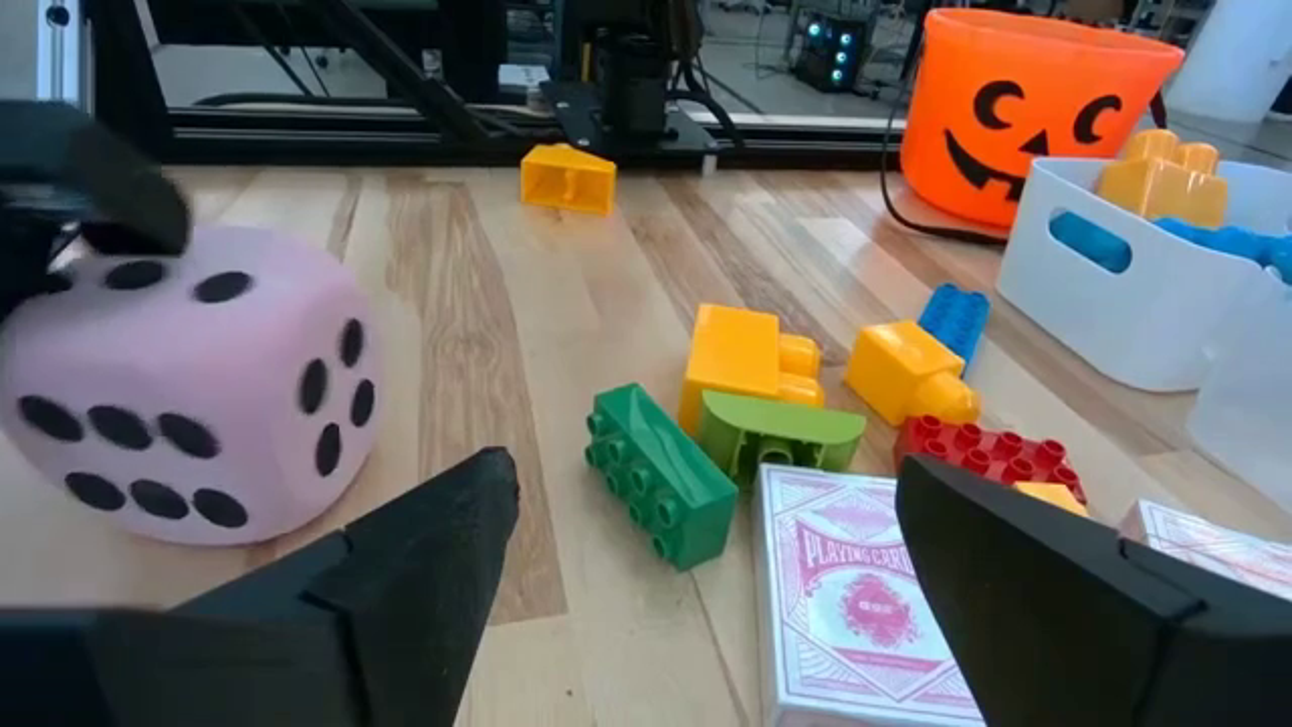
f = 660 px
Q1. How wide must the gripper open to fit around the green block at 661,475 (mm)?
A1. About 33 mm.

Q2. What distance separates the pink die from the camera (mm)?
A2. About 172 mm.

Q3. Need depth of the red block at 1006,457 from the camera. In mm, please.
A3. About 259 mm.

